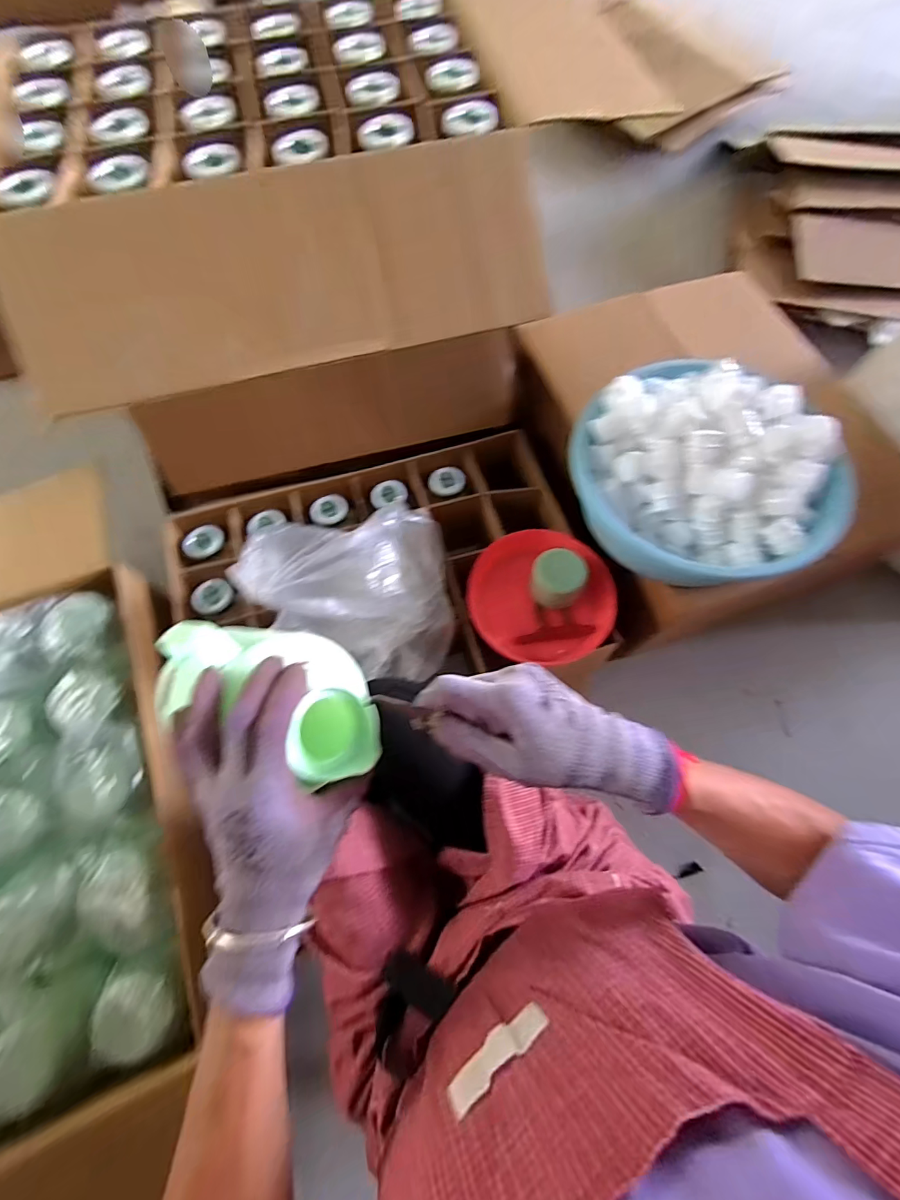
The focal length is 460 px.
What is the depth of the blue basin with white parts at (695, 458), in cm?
65.6
